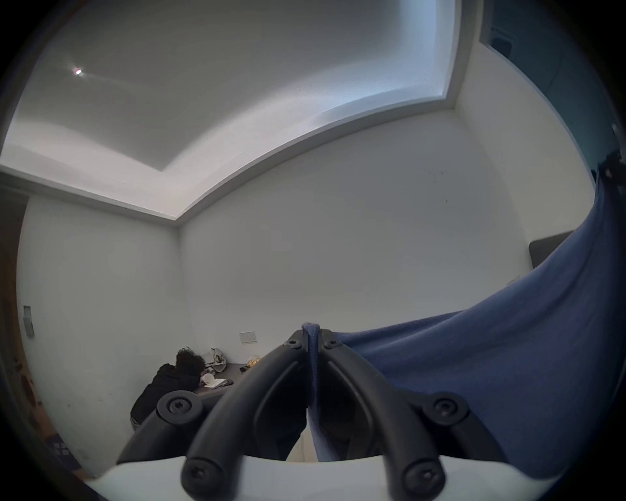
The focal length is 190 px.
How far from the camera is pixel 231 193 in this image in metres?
1.64

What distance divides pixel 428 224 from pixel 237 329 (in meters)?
1.74

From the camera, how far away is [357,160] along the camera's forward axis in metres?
1.30

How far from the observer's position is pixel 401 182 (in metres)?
1.19

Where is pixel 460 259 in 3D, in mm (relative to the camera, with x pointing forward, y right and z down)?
(1009, 1003, 57)

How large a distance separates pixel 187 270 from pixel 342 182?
71.62 inches

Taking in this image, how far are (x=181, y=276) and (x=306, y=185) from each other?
66.53 inches

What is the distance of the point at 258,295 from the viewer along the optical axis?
1429 mm

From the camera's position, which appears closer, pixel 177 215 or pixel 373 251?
pixel 373 251

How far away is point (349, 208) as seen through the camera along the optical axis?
1283mm

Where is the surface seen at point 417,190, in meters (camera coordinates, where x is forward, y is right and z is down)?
(1.148, 0.745, -0.437)

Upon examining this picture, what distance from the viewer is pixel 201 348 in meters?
1.59

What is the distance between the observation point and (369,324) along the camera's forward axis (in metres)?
1.15

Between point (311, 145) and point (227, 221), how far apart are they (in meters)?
1.03

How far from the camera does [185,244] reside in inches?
71.03

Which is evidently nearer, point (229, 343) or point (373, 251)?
point (373, 251)

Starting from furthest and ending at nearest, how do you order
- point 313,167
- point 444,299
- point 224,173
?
point 224,173, point 313,167, point 444,299

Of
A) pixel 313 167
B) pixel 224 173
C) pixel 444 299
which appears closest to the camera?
pixel 444 299

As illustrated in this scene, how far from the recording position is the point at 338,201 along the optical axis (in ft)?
4.30

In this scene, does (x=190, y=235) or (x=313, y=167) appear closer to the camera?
(x=313, y=167)

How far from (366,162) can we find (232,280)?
4.864 feet

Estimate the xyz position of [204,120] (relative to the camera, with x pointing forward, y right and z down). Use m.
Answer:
(1.111, -0.908, -1.092)

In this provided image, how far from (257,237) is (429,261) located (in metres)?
1.31
